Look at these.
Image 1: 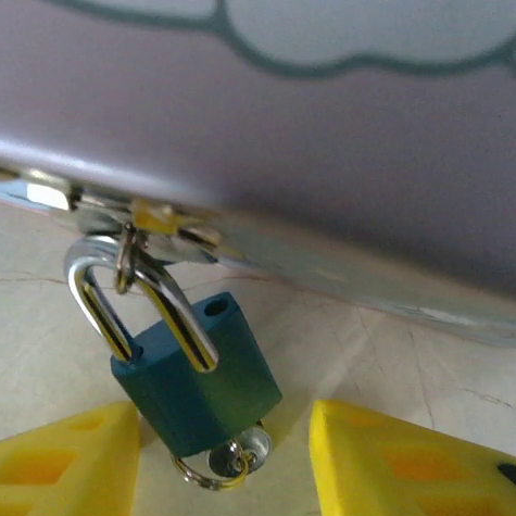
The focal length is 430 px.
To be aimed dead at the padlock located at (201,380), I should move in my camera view up.
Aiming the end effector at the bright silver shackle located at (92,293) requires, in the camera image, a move up.
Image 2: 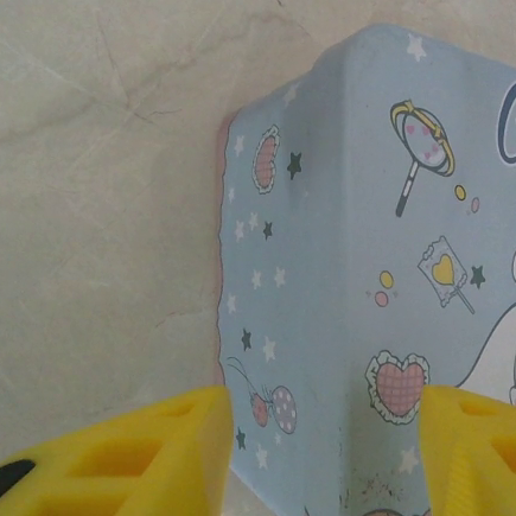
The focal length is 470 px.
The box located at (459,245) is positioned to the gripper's right.
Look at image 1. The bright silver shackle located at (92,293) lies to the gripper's left.
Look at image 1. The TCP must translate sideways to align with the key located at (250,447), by 0.6cm to the right.
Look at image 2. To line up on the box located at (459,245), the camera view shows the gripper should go up.
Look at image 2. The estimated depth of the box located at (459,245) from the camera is 11.1cm.
